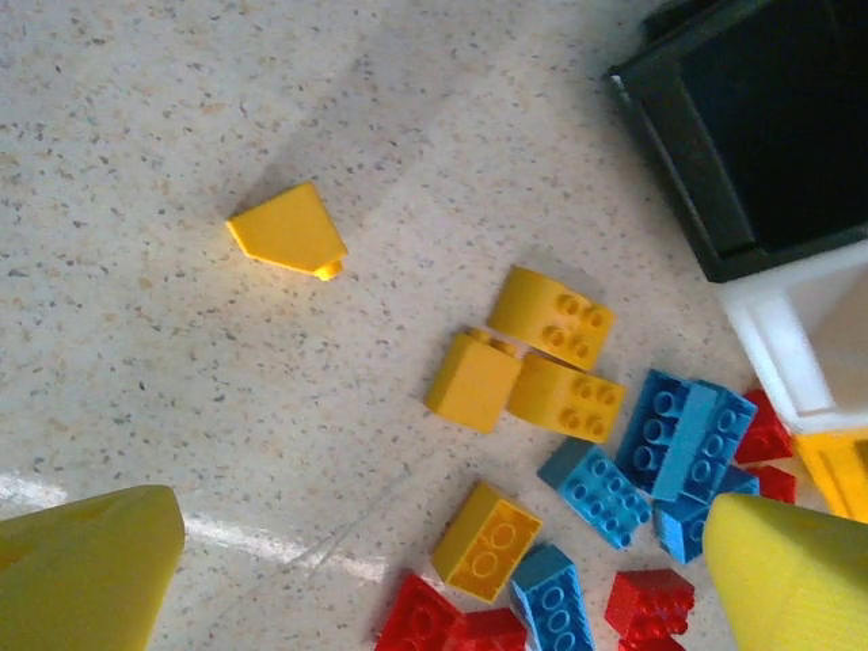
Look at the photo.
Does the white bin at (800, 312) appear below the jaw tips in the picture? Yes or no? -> no
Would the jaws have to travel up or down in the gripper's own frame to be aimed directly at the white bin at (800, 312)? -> down
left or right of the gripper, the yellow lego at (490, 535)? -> right
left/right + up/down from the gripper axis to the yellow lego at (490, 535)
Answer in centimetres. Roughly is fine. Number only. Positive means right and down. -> (2, 13)
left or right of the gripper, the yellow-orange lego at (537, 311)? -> right
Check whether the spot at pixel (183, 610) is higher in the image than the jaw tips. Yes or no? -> no
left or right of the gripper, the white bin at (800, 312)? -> right
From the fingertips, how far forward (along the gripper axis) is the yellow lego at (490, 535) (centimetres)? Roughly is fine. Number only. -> 11
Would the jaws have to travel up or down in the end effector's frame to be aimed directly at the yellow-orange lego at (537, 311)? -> down
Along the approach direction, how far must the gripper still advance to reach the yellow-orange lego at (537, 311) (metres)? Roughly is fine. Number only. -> 0.15
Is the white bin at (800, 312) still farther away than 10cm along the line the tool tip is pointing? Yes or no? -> yes
